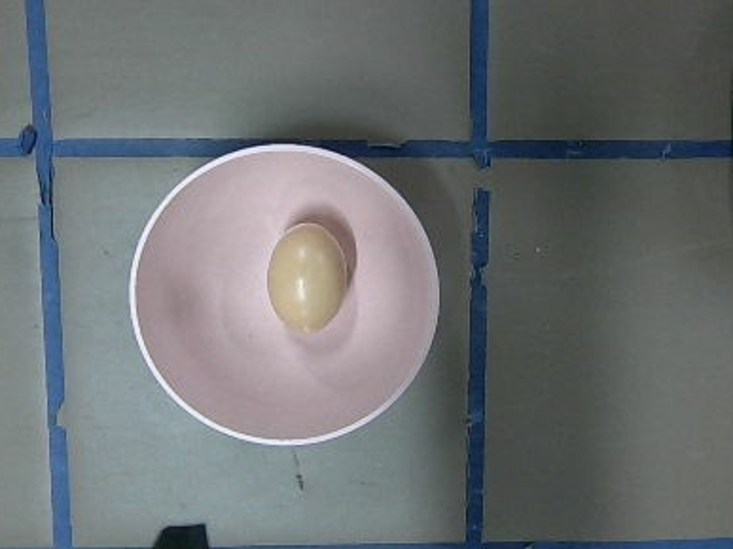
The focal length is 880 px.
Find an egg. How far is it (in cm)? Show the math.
Pixel: (305, 279)
Endpoints: (308, 222), (308, 334)
Span in the image = 334 - 222 = 112 px
Physical span ≈ 5.9 cm
Distance = focal length · physical span / span in the image = 880 · 5.9 / 112 = 46.4 cm
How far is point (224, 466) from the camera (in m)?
0.51
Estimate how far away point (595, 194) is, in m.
0.50
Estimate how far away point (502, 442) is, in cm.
51.6
